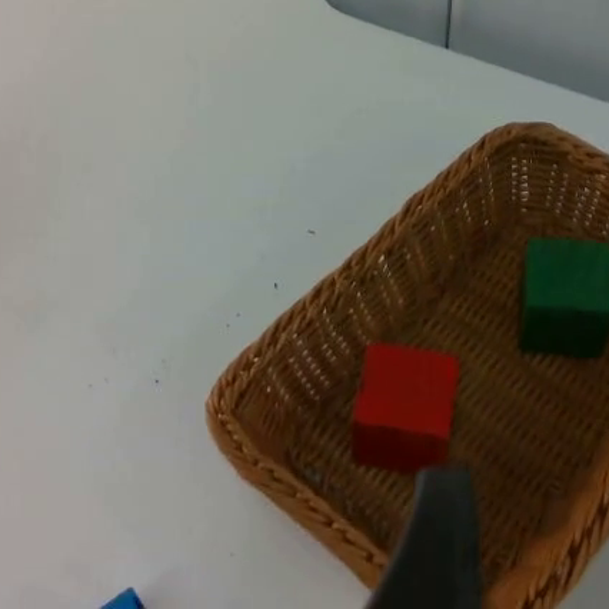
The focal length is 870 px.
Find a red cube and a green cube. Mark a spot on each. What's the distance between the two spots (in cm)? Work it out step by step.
Red cube: pixel (405, 402), depth ≈ 44.1 cm
Green cube: pixel (569, 308), depth ≈ 47.5 cm
Gap across the image ≈ 10.2 cm
Depth gap = 47.5 - 44.1 = 3.4 cm
Straight-line distance = √(gap across the image² + depth gap²) = √(10.2² + 3.4²) = 10.8 cm
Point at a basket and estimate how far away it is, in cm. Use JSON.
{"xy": [559, 438], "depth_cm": 48.6}
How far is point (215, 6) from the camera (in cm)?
74.0
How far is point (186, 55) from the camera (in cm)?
70.1
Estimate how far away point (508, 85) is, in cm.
68.1
